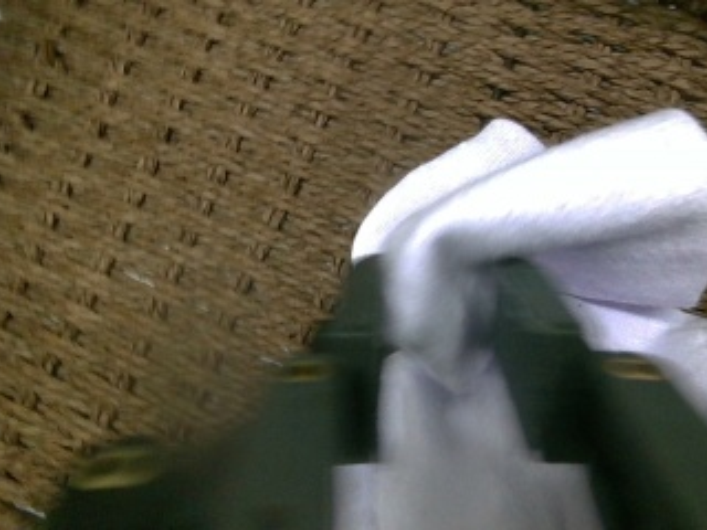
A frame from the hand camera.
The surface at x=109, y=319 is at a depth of 16.6 cm.
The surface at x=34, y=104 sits 18.1 cm from the camera.
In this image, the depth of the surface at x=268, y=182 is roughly 16.5 cm.
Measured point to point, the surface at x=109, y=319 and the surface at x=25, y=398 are 3.8 cm apart.
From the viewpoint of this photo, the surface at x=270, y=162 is 16.4 cm away.
